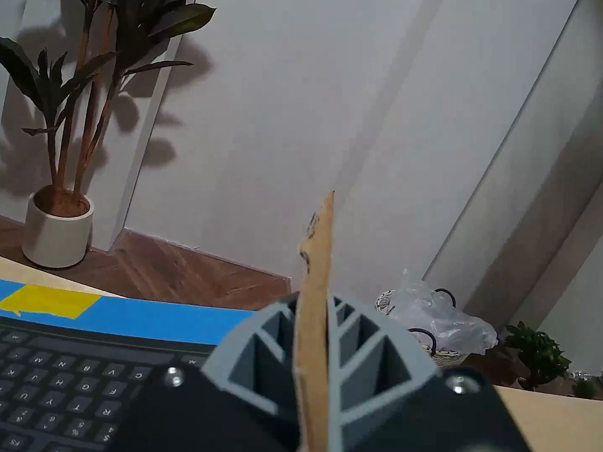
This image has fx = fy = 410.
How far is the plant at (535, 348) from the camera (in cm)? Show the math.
Actual span ≈ 30.5 cm
Edge pixels: (522, 321), (550, 380)
Apparent span = √((550 − 522)² + (380 − 321)²) = 65 px
Depth = focal length × actual span ÷ apparent span = 410 × 30.5 ÷ 65 = 192.4 cm
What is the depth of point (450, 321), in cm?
133.4
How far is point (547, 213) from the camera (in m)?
2.03
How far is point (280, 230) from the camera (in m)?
1.86
